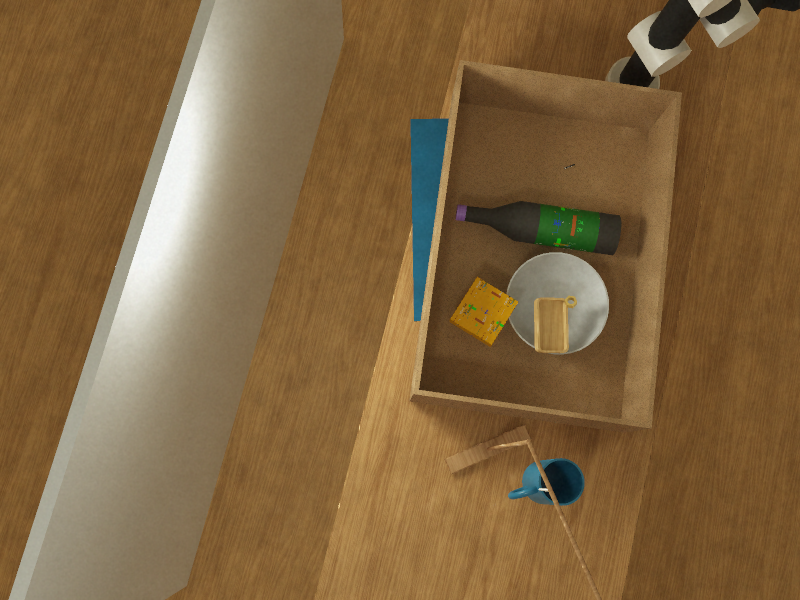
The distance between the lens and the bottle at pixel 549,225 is 1.68 meters.
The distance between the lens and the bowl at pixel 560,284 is 1.73 meters.
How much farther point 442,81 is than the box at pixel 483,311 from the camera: 1.06 meters.
